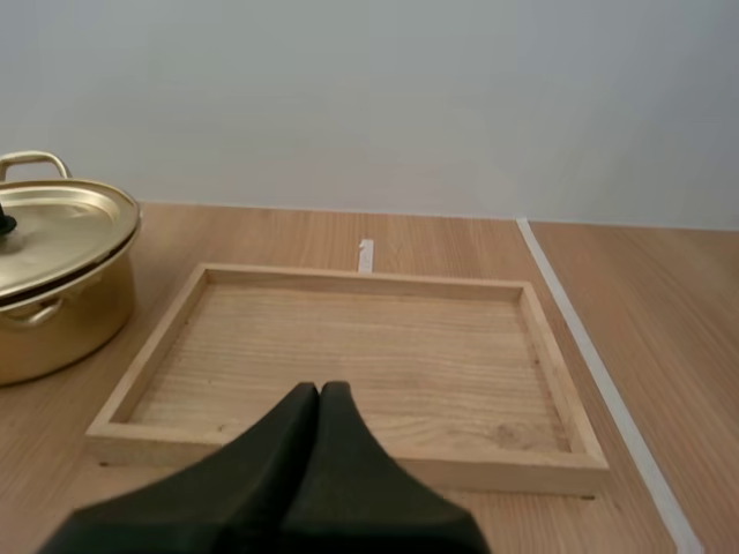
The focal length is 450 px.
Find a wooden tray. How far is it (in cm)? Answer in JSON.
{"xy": [453, 364], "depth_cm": 29.4}
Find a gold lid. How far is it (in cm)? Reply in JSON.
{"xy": [73, 222], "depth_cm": 30.0}
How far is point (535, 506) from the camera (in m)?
0.225
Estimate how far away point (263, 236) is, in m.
0.438
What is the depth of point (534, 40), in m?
0.383
